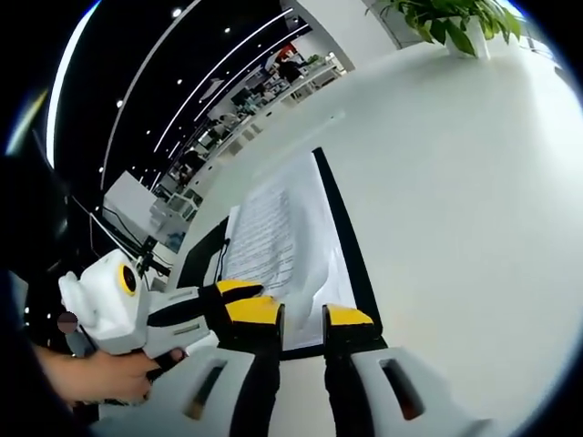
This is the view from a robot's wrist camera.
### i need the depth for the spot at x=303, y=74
355.8 centimetres

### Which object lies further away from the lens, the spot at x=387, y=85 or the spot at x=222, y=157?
The spot at x=222, y=157

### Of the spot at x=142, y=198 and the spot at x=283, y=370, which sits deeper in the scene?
The spot at x=142, y=198

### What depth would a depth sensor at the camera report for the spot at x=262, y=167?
49.8 centimetres

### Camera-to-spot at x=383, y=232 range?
15.4 centimetres

